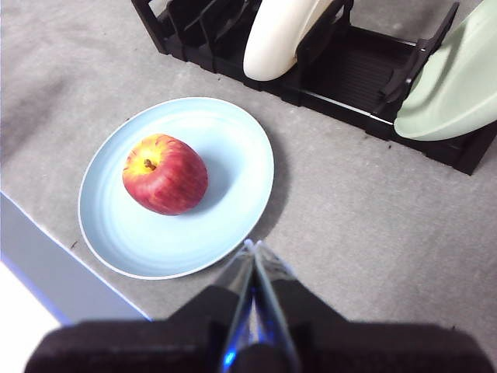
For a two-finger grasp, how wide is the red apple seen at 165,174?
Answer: 76 mm
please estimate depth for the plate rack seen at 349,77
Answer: 388 mm
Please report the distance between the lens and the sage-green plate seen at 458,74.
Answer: 334 mm
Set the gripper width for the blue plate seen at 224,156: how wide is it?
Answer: 200 mm
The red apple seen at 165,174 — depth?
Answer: 293 mm
